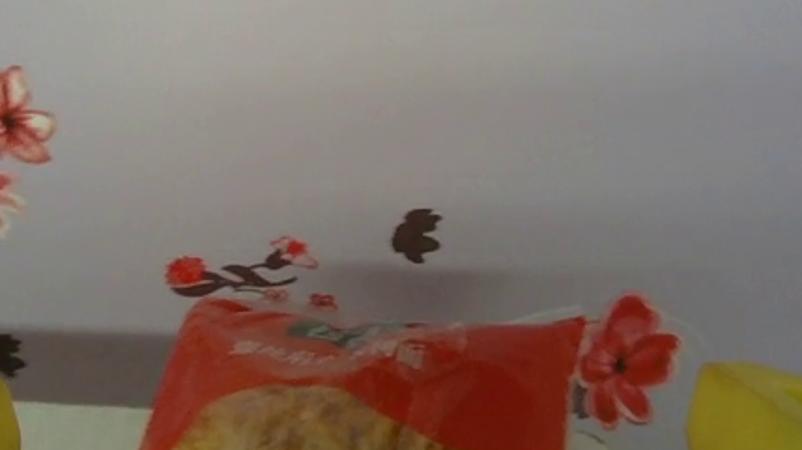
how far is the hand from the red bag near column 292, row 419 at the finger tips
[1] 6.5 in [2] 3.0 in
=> [1] 6.5 in
